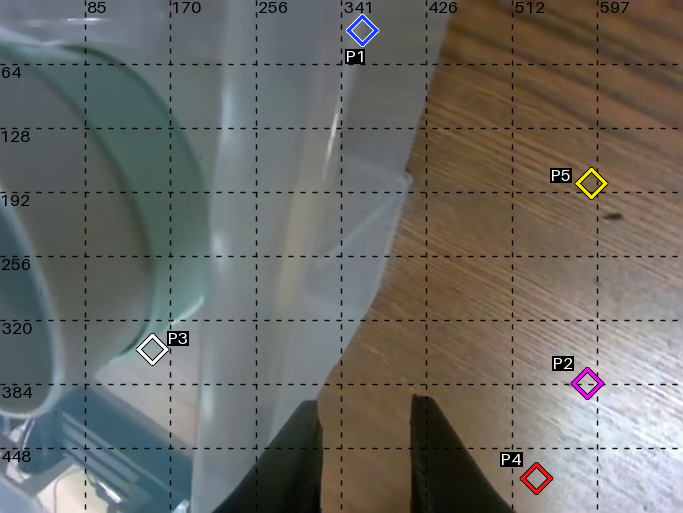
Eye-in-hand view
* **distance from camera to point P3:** 30.1 cm
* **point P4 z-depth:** 21.4 cm
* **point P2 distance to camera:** 18.6 cm
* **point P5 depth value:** 15.7 cm
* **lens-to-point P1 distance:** 16.2 cm
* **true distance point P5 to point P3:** 26.7 cm
